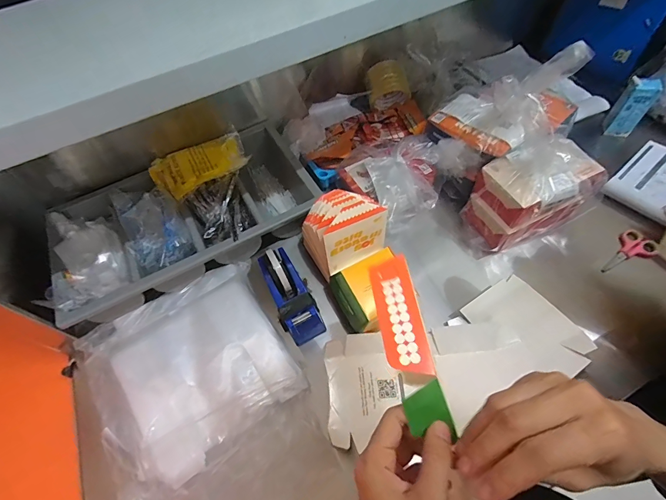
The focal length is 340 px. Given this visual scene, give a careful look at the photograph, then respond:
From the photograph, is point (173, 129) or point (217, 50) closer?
point (217, 50)

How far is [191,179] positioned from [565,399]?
66.0 cm

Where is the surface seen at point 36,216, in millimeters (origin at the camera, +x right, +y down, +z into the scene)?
(-553, -62, 641)

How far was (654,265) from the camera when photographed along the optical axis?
660 mm

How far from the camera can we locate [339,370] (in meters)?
0.540

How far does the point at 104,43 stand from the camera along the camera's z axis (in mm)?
615

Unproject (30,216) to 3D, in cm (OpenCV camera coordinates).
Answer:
(-55.8, -6.2, 63.4)

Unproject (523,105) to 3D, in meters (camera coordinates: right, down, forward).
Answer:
(0.299, -0.228, 0.541)

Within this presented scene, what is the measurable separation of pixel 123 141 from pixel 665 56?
1.260 meters

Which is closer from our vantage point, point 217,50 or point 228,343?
point 228,343

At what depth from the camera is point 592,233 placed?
73.4 centimetres

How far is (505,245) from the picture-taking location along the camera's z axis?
651 mm

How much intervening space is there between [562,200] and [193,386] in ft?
2.264

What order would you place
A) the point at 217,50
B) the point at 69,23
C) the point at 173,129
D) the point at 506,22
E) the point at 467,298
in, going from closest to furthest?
the point at 69,23 → the point at 217,50 → the point at 173,129 → the point at 506,22 → the point at 467,298

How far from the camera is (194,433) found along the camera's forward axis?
50.5 cm

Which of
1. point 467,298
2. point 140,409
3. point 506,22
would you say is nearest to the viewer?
point 140,409

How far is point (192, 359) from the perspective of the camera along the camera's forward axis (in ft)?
1.843

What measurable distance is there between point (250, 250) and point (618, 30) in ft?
3.391

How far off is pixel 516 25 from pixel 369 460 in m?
1.346

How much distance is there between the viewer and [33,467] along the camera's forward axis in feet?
2.057

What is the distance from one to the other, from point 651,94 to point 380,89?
0.563 metres

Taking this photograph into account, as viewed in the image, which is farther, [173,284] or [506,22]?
[506,22]

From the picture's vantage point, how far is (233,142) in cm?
74.0
